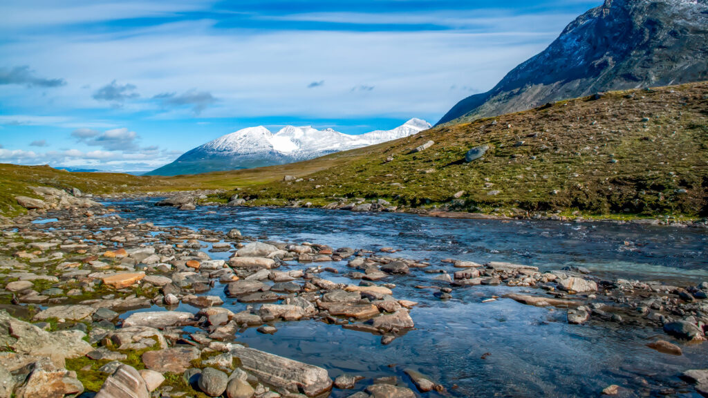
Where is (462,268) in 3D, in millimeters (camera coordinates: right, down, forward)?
(5153, 3309, 18969)

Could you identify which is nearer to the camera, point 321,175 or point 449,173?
point 449,173

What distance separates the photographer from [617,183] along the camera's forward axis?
3469 centimetres

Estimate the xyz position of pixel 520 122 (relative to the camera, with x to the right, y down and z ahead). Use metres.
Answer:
(27.07, -12.38, 64.56)

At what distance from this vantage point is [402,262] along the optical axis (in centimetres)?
1927

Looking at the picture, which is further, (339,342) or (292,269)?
(292,269)

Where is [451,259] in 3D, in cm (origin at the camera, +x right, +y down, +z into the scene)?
(506, 315, 2077)

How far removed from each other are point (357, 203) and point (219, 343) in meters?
37.1

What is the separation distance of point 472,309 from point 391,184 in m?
38.8

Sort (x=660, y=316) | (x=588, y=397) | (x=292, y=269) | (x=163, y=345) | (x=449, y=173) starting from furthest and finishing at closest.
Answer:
(x=449, y=173), (x=292, y=269), (x=660, y=316), (x=163, y=345), (x=588, y=397)

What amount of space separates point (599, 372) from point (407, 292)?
716cm

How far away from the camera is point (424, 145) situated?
236 ft

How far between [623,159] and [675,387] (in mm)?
37355

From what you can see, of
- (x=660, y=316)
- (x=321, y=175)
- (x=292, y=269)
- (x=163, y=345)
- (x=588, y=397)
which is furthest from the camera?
(x=321, y=175)

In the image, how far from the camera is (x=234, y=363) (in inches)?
355

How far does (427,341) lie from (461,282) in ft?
20.5

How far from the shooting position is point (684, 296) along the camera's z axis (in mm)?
13656

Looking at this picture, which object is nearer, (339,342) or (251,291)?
(339,342)

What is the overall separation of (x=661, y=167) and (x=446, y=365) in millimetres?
36680

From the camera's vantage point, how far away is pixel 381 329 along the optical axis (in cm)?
1153

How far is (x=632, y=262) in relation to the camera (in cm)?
1908

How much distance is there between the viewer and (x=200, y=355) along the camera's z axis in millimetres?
9258

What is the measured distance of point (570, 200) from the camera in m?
34.6
